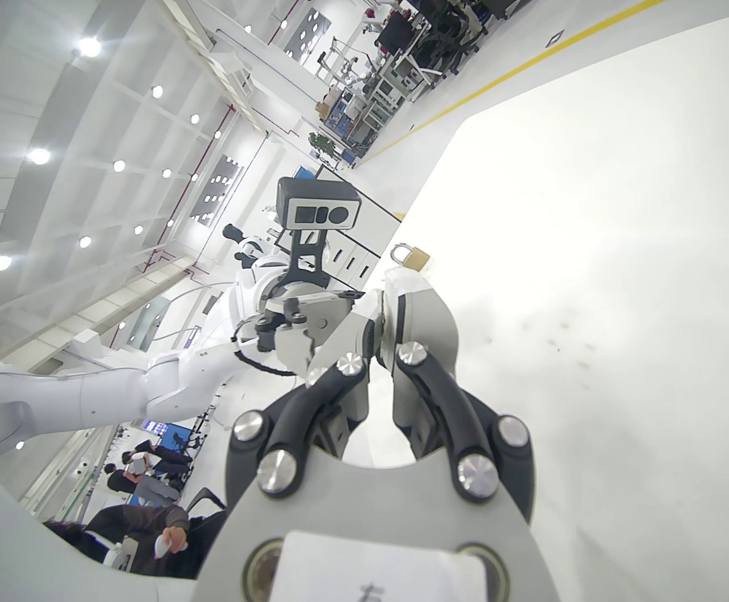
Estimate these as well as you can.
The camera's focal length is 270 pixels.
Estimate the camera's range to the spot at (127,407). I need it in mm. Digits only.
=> 423
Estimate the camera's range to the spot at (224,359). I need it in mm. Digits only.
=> 465
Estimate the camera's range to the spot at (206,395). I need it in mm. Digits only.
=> 465
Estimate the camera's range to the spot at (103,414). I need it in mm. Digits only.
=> 412
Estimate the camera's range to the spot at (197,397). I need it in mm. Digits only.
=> 454
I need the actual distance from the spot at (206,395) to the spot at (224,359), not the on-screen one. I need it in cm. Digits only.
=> 7.5
